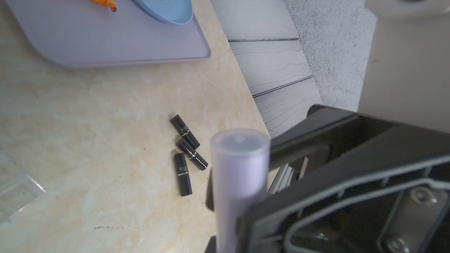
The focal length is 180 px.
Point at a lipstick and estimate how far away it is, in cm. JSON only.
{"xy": [183, 145], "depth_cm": 35.0}
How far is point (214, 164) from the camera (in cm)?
6.1
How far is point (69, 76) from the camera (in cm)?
24.7
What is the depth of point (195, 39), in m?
0.487
